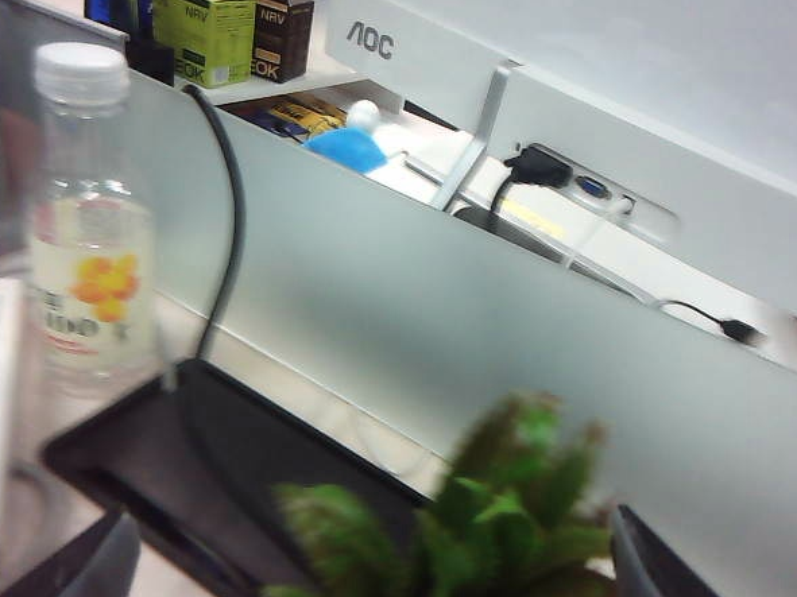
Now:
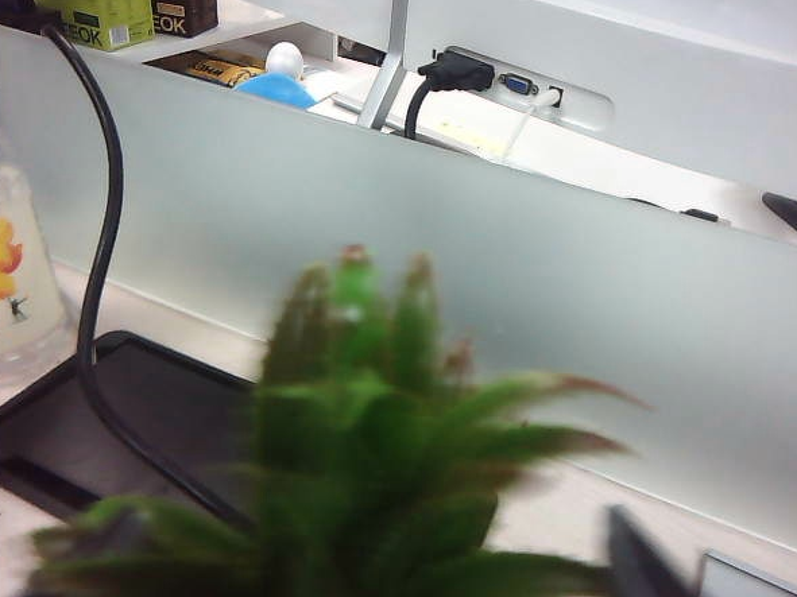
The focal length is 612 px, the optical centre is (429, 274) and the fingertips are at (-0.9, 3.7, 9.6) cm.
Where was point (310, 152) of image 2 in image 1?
[406, 232]
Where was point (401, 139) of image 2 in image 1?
[487, 233]
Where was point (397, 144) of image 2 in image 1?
[483, 239]
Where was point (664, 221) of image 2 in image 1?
[716, 347]
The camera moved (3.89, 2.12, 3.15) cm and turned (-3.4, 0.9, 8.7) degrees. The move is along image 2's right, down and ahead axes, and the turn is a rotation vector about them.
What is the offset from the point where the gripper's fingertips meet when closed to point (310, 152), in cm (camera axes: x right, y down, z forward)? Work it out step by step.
In image 1: (406, 232)
Lens distortion: small
Corrected for the turn = (406, 232) rotated by (3.4, -0.9, -8.7) degrees = (387, 200)
Shift in x = 387 − 310 = 77 px
Pixels from centre = 387 − 429 = -42 px
Depth = (focal length × move right − pixels from centre × move ahead) ÷ shift = (612 × 3.89 − (-42) × 3.15) ÷ 77 = (2380.68 − (-132.3)) ÷ 77 = 2512.98 ÷ 77 = 32.6 cm
Right of the camera = (x − centre x) × depth ÷ focal length = (310 − 429) × 32.6 ÷ 612 = -6.3 cm
Down from the camera = (y − centre y) × depth ÷ focal length = (152 − 274) × 32.6 ÷ 612 = -6.5 cm
From the fingertips = (right, down, depth) − fingertips = (-6.3, -6.5, 32.6) − (-0.9, 3.7, 9.6) = (-5.4, -10.2, 23.0) cm
Would closing now pinch that exact spot? no
